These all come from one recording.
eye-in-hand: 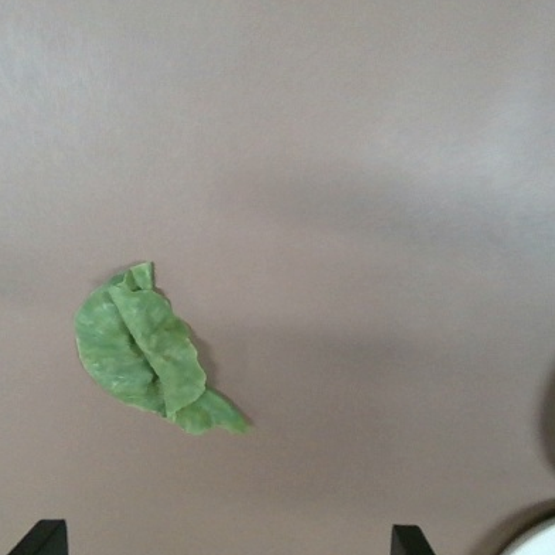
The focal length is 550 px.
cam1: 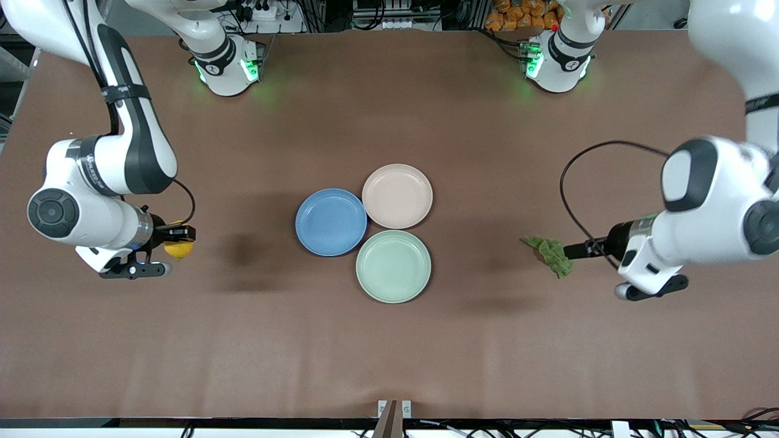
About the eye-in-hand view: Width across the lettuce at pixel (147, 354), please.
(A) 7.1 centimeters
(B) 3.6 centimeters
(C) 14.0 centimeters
A

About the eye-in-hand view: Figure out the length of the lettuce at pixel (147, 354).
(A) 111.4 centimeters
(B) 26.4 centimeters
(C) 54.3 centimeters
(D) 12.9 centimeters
D

